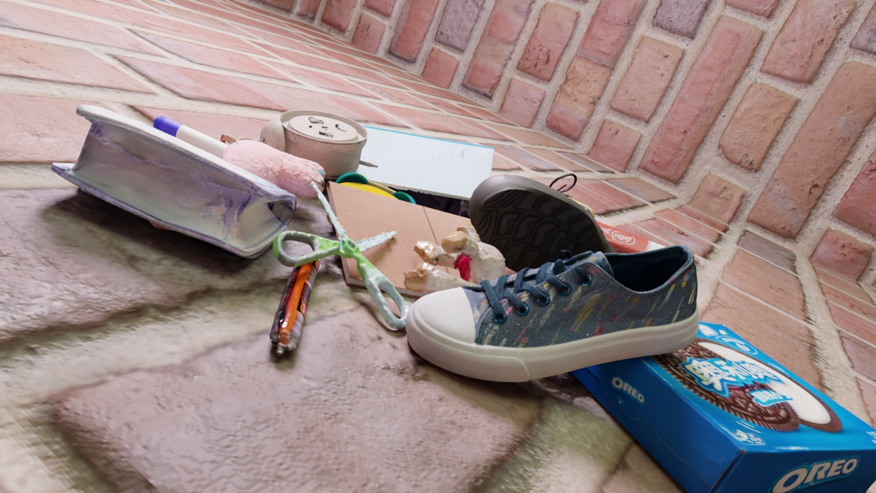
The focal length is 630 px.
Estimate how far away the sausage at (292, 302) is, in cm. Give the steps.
Edges: (303, 264), (279, 355)
Physical size across the view ≈ 6.8 cm
Apparent size = √((303 - 279)² + (355 - 264)²) = 94 px
Depth = focal length × physical size / apparent size = 630 × 6.8 / 94 = 45.6 cm
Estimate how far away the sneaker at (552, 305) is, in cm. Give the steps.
Edges: (408, 344), (698, 287)
Physical size across the view ≈ 22.4 cm
Apparent size = √((698 - 408)² + (344 - 287)²) = 296 px
Depth = focal length × physical size / apparent size = 630 × 22.4 / 296 = 47.7 cm
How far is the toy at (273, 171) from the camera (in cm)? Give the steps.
Edges: (230, 144), (323, 188)
Physical size across the view ≈ 10.2 cm
Apparent size = √((323 - 230)² + (188 - 144)²) = 103 px
Depth = focal length × physical size / apparent size = 630 × 10.2 / 103 = 62.4 cm
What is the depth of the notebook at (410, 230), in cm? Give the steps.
Edges: (328, 185), (469, 223)
Physical size across the view ≈ 14.5 cm
Apparent size = √((469 - 328)² + (223 - 185)²) = 146 px
Depth = focal length × physical size / apparent size = 630 × 14.5 / 146 = 62.6 cm
